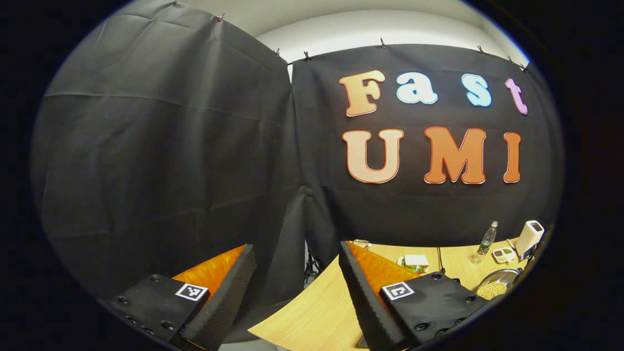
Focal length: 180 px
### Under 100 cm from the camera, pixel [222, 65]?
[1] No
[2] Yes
2

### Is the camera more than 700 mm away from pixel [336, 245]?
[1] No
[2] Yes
2

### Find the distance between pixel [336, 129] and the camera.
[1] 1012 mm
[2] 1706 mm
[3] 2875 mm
1

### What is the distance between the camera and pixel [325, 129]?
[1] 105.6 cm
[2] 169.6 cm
1

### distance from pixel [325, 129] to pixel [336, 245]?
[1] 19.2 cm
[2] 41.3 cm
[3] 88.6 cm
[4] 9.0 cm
3

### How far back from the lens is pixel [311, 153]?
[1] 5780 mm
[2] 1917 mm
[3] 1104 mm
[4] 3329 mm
3

